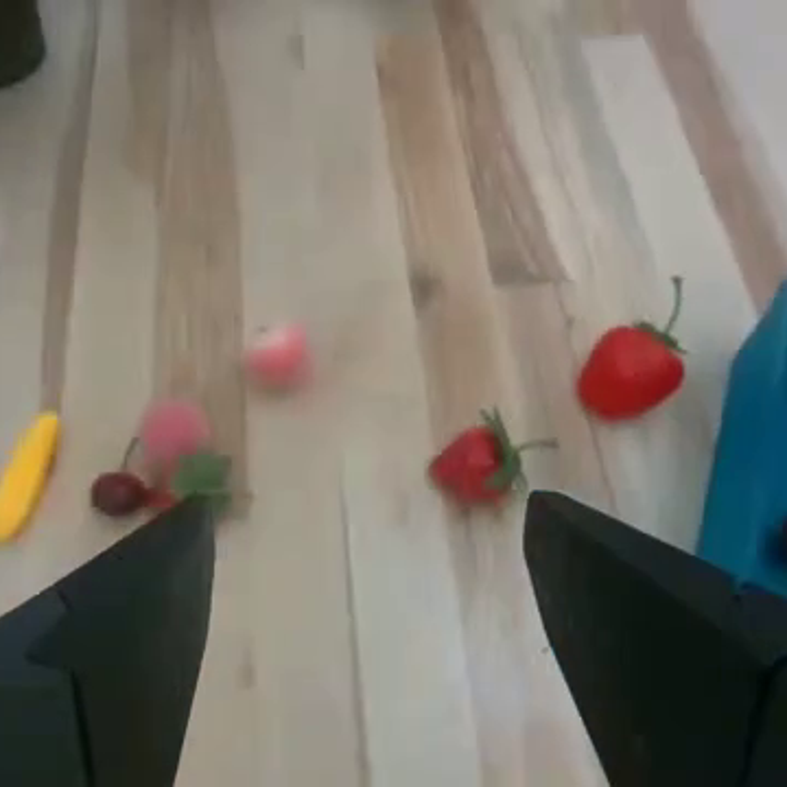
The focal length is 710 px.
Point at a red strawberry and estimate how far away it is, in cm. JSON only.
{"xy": [635, 370], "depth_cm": 31.5}
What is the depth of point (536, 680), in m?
0.287
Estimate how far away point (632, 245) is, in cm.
38.0
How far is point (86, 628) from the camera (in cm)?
6.5
